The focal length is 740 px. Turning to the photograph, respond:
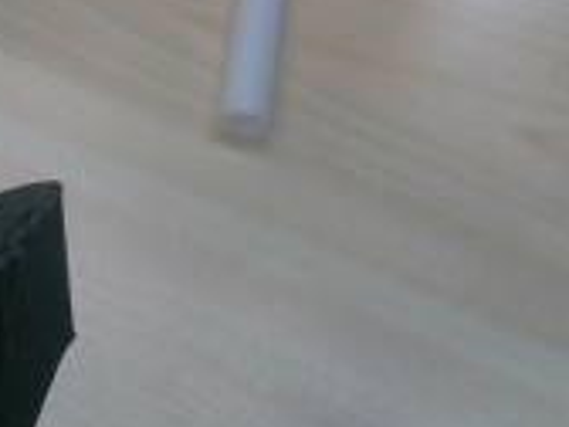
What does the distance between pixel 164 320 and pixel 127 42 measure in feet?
0.267

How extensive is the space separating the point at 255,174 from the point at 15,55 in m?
0.074

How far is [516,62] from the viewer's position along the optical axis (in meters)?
0.202

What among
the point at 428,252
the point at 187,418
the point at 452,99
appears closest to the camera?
the point at 187,418

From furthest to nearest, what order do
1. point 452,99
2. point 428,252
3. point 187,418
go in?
point 452,99, point 428,252, point 187,418

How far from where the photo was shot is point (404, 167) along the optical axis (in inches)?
7.18

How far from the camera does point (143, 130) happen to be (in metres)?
0.183

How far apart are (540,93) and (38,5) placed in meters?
0.140

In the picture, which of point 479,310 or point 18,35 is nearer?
point 479,310

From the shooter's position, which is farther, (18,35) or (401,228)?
(18,35)

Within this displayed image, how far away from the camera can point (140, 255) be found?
16.6 centimetres

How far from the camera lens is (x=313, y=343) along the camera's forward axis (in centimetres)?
15.9

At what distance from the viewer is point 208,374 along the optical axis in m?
0.154

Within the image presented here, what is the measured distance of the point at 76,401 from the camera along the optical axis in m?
0.150

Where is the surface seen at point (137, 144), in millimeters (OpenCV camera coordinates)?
(-37, -17, 181)

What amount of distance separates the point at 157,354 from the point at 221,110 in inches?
2.47

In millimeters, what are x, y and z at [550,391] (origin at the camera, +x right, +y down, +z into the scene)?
(55, 37, 157)

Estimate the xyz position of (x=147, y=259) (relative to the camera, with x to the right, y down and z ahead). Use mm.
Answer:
(-31, 10, 166)

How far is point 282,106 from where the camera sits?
19.0cm

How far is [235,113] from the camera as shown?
18.5 cm

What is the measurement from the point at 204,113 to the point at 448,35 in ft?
0.239

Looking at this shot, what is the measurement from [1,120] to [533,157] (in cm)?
13.4

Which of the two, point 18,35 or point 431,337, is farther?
point 18,35
